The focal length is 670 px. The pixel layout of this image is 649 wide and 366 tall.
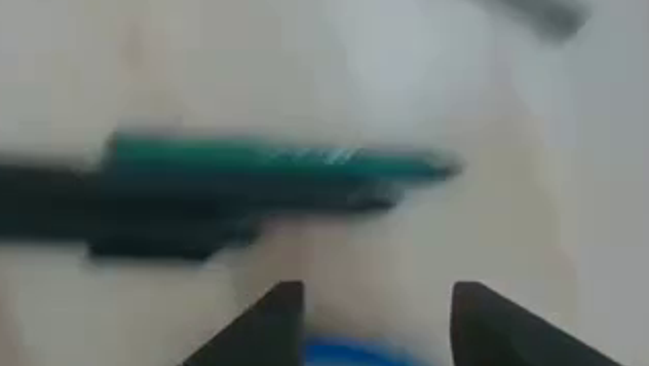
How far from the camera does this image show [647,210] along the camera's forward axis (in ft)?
0.586

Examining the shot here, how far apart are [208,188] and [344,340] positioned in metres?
0.052

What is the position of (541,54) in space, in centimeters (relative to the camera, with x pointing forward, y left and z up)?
(17.6, -5.7, 3.4)

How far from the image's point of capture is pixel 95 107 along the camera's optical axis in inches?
6.54

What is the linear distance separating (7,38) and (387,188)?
102 millimetres

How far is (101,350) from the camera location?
0.166 metres

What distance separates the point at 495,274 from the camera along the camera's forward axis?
175 millimetres

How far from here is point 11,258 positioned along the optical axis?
164mm

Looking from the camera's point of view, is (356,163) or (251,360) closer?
(251,360)

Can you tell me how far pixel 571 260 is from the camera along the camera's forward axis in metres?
0.177

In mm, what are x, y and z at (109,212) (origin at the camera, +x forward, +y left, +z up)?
(162, 52, -7)

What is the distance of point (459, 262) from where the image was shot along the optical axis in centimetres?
17.4

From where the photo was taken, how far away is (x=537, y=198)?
17.6cm

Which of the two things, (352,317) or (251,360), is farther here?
(352,317)

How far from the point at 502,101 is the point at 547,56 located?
0.017 metres

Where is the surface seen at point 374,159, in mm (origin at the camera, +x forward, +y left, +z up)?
(170, -13, 6)

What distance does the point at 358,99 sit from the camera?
0.172 meters

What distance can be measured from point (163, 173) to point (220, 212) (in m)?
0.017

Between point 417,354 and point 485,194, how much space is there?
45 millimetres

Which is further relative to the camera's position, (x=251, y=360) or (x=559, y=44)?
(x=559, y=44)

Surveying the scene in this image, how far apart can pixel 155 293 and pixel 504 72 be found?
0.106 m
